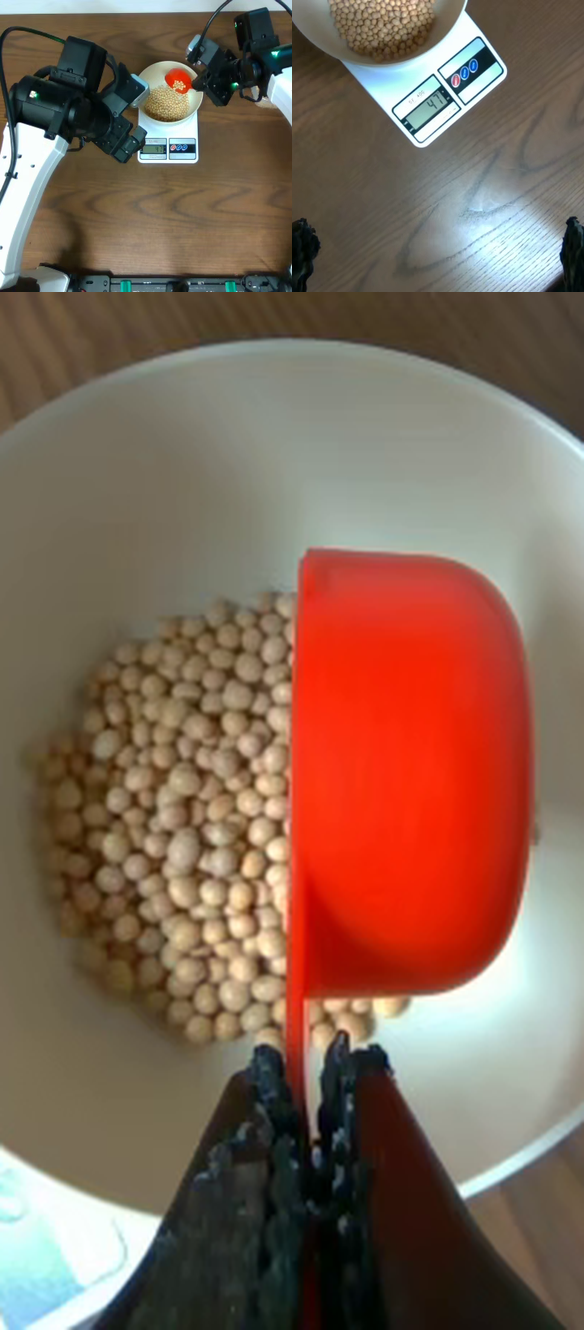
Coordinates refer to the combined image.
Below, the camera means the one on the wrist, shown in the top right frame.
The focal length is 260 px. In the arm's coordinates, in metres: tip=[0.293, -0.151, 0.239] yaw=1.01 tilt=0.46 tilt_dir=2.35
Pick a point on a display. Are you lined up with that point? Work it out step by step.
Display: at (427, 105)
Going straight down, the gripper lands at: (418, 170)
Gap right in the picture ≈ 0.007 m
Gap up in the picture ≈ 0.080 m
Picture right, in the arm's axes = (cos(yaw), sin(yaw)) = (cos(1.01), sin(1.01)) = (0.532, 0.847)
Picture up, in the arm's axes = (-sin(yaw), cos(yaw)) = (-0.847, 0.532)
Move = gap right × picture right + gap up × picture up = 0.007 × (0.532, 0.847) + 0.080 × (-0.847, 0.532) = (-0.064, 0.048) m
Goal = tip + move = (0.293, -0.151) + (-0.064, 0.048) = (0.229, -0.103) m
Length of the move = √((-0.064)² + 0.048²) = 0.080 m
Lined up (within 0.02 m)? 0.080 ≥ 0.02, so no
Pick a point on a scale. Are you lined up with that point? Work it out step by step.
Scale: at (383, 92)
Going straight down, the gripper lands at: (418, 170)
Gap right in the picture ≈ -0.044 m
Gap up in the picture ≈ 0.094 m
Picture right, in the arm's axes = (cos(yaw), sin(yaw)) = (cos(1.01), sin(1.01)) = (0.532, 0.847)
Picture up, in the arm's axes = (-sin(yaw), cos(yaw)) = (-0.847, 0.532)
Move = gap right × picture right + gap up × picture up = -0.044 × (0.532, 0.847) + 0.094 × (-0.847, 0.532) = (-0.103, 0.013) m
Goal = tip + move = (0.293, -0.151) + (-0.103, 0.013) = (0.190, -0.138) m
Length of the move = √((-0.103)² + 0.013²) = 0.104 m
Lined up (within 0.02 m)? 0.104 ≥ 0.02, so no
